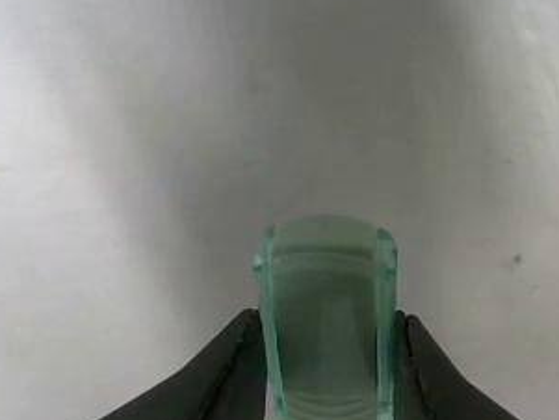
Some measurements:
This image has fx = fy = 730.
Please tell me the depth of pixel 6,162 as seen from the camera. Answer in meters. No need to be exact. Around 0.18 m.
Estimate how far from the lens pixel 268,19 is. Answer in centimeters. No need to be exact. About 15 cm from the camera.
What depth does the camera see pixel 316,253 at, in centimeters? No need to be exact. It's roughly 13 cm from the lens.
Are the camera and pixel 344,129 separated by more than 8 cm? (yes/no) Yes.
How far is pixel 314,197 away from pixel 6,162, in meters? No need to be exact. I get 0.07 m.
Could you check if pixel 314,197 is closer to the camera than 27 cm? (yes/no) Yes.
